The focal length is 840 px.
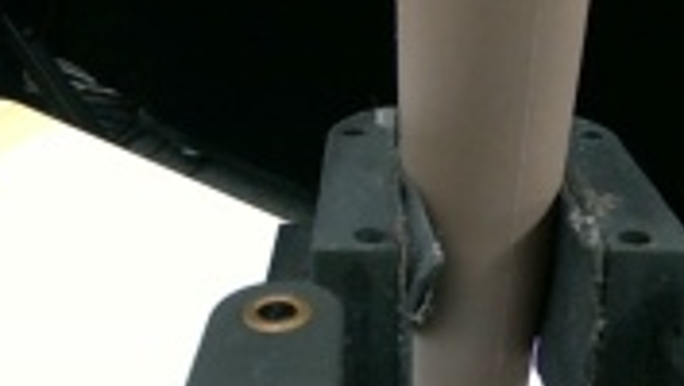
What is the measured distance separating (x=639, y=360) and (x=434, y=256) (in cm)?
2.3

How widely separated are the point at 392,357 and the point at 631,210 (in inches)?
1.13

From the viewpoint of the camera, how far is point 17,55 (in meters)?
1.386

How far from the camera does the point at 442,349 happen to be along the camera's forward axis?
0.330 ft

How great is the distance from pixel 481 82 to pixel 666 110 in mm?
962

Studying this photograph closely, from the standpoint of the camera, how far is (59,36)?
1394 millimetres

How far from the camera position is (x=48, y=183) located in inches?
19.96

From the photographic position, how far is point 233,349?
6.7 cm

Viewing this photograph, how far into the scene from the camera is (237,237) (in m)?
0.487

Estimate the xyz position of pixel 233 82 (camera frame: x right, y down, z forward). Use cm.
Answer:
(-16.2, -16.9, 127.8)

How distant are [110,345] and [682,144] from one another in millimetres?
769

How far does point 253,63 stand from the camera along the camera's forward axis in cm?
124.4

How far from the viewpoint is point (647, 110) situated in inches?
38.36

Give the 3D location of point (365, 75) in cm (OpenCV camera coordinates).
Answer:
(3.4, -16.6, 116.6)

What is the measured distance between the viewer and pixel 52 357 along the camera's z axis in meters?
0.407

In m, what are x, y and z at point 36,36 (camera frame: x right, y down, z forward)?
(-0.500, -0.260, 1.391)

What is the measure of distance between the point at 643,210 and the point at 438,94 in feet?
0.082
